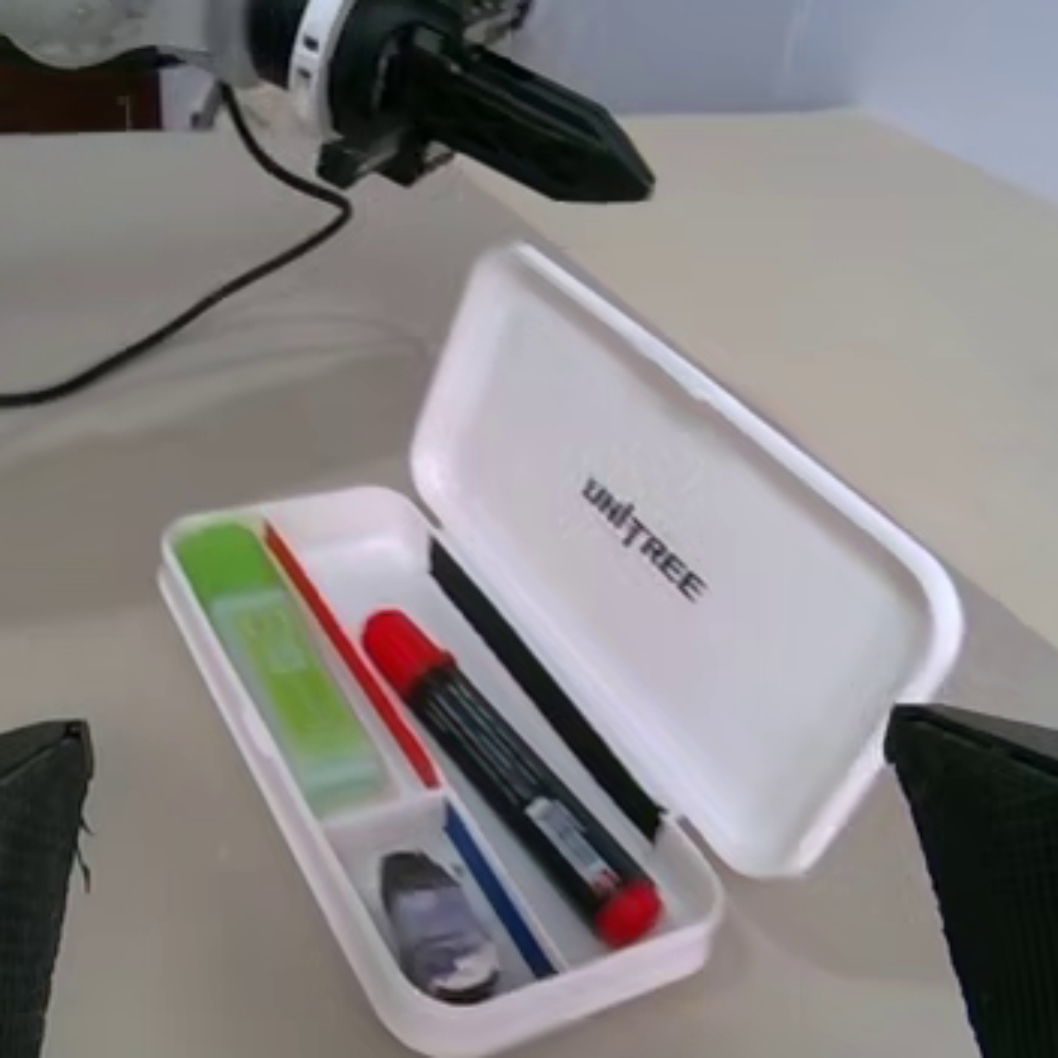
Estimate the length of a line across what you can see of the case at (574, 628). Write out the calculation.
Physical span ≈ 15.4 cm
Endpoints: (301, 862), (793, 442)
Apparent span = √((793 - 301)² + (862 - 442)²) = 647 px
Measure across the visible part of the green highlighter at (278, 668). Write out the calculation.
Physical span ≈ 2.3 cm
Endpoints: (248, 685), (316, 648)
Apparent span = √((316 - 248)² + (685 - 648)²) = 77 px
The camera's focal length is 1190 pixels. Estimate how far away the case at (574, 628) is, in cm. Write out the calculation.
Depth = focal length · physical span / apparent span = 1190 · 15.4 / 647 = 28.3 cm
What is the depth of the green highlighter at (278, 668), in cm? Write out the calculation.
Depth = focal length · physical span / apparent span = 1190 · 2.3 / 77 = 35.5 cm
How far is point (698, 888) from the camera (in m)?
0.300
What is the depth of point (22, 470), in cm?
44.0
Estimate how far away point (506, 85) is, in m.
0.362
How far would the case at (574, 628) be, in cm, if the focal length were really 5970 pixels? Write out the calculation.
Depth = focal length · physical span / apparent span = 5970 · 15.4 / 647 = 142.1 cm
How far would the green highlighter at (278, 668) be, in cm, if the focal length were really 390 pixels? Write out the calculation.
Depth = focal length · physical span / apparent span = 390 · 2.3 / 77 = 11.6 cm
